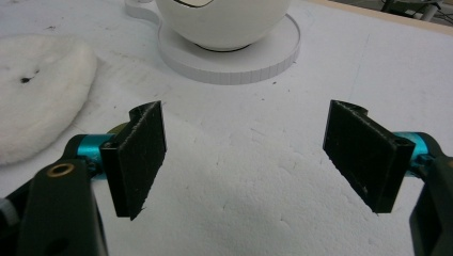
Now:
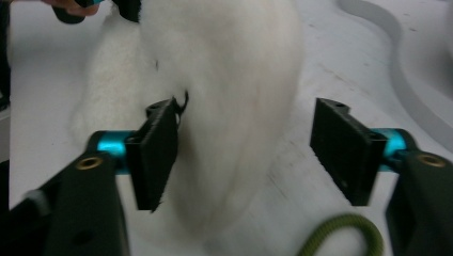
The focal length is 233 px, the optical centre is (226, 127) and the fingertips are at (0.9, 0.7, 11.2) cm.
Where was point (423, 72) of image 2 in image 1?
[171, 42]
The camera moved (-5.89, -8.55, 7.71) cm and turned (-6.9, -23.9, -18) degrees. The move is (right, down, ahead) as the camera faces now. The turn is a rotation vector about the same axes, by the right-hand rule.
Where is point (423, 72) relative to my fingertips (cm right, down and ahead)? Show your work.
Same point in image 1: (171, 42)
Lens distortion: small
With the camera's turn undone = (171, 42) rotated by (6.9, 23.9, 18) degrees = (304, 9)
Shift in x = 304 - 423 = -119 px
Pixels from centre = 304 - 226 = 78 px
Depth = (focal length × move right - pixels from centre × move ahead) / shift = (233 × (-5.89) - 78 × 7.71) / (-119) = (-1372.37 - 601.38) / (-119) = -1973.75 / (-119) = 16.6 cm
Right of the camera ≈ 14.2 cm
Down from the camera ≈ -4.0 cm
Offset = (right, down, depth) - fingertips = (14.2, -4.0, 16.6) - (0.9, 0.7, 11.2) = (13.3, -4.7, 5.4) cm
Would the fingertips close on that exact spot? no
